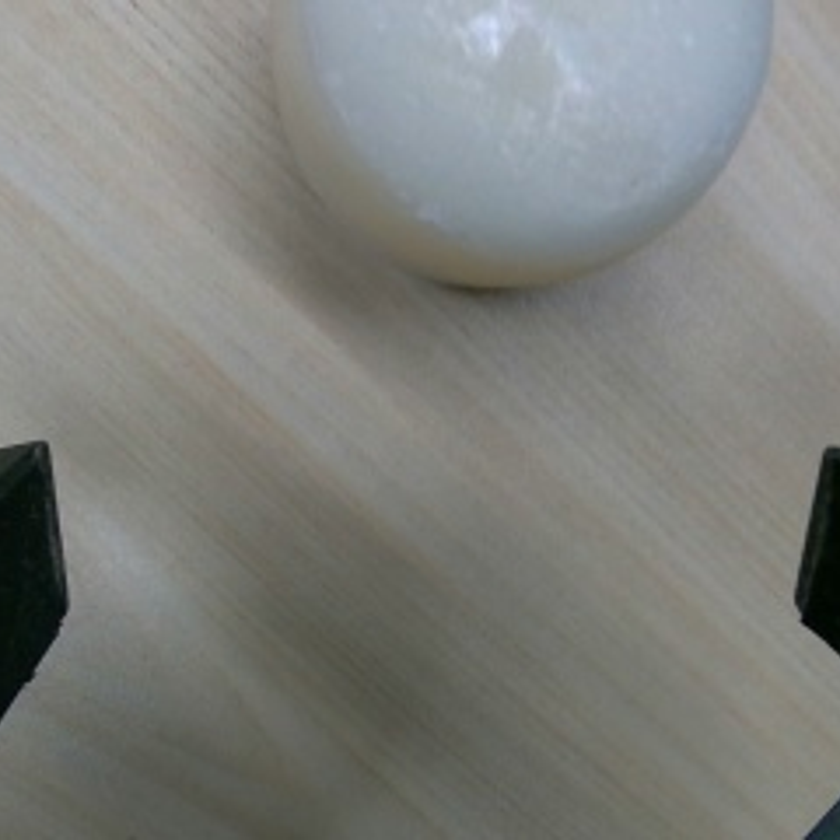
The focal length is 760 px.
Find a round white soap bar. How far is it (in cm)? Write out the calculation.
Position in the image: (516, 131)
Opposite edges: (292, 143), (736, 143)
Size in pixels = 736 - 292 = 444 px
Real size: about 5.9 cm
Distance = focal length * real size / size in pixels = 760 * 5.9 / 444 = 10.1 cm
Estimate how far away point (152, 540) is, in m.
0.13
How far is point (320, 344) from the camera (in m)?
0.13
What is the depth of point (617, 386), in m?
0.14
